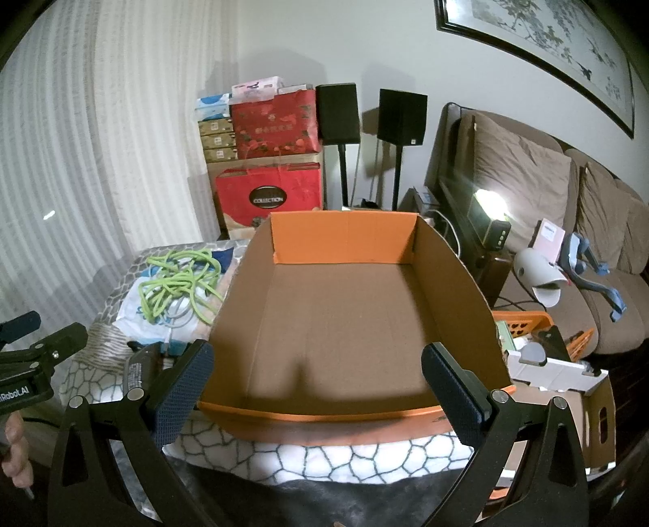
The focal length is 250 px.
[request] Where in the image do you see an orange box, and how far from the camera (in centimetres)? Don't guess: give "can't see it" if it isn't shown.
[reply] x=345, y=324, 31.7 cm
[request] Compute the depth of the spot at x=256, y=189 in camera coordinates. Reply in plain English.
[reply] Seen from the camera, the spot at x=256, y=189 lies at a depth of 72.2 cm.
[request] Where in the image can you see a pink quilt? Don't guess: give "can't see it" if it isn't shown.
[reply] can't see it
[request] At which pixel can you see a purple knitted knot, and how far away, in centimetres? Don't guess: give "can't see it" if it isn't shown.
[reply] can't see it
[request] Need the closer of the spot at x=482, y=427 and the spot at x=222, y=199 to the camera. Reply in plain English.
[reply] When the spot at x=482, y=427 and the spot at x=222, y=199 are compared by distance to the camera, the closer is the spot at x=482, y=427.
